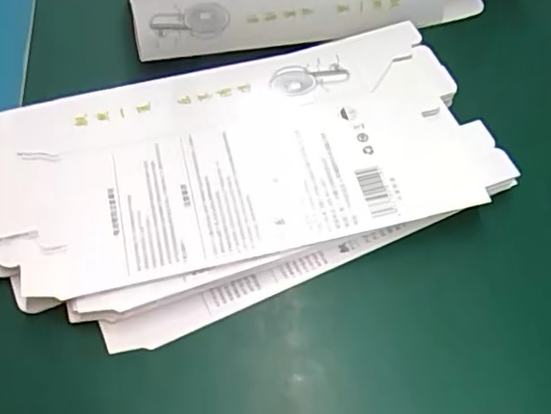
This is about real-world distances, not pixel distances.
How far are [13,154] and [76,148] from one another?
0.037 meters

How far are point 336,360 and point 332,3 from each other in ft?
0.783

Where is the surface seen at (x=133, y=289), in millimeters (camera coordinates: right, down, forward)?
(-74, 43, 308)

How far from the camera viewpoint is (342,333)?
0.311 metres

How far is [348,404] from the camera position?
29.6 cm

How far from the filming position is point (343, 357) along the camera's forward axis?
306 millimetres

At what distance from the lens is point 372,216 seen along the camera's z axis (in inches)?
12.81

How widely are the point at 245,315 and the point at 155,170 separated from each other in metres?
0.099

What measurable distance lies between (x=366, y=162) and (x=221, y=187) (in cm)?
8.5

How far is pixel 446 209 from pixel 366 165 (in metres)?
0.052

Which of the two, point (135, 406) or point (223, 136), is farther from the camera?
point (223, 136)

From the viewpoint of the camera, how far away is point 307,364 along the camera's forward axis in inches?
11.91

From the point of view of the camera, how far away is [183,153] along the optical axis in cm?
34.8

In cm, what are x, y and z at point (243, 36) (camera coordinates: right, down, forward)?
(-2.2, -11.5, 40.3)

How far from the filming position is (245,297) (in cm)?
32.5

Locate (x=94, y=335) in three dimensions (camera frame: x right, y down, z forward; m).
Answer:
(-0.095, 0.067, 0.312)

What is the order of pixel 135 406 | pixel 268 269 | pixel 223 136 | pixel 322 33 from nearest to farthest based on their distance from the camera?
1. pixel 135 406
2. pixel 268 269
3. pixel 223 136
4. pixel 322 33

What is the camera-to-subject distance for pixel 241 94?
373mm

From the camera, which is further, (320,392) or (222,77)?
(222,77)

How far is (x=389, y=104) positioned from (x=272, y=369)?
177mm

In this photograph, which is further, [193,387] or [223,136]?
[223,136]

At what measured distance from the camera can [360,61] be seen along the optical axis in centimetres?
38.7

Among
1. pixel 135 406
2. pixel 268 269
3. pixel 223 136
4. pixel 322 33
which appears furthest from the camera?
pixel 322 33
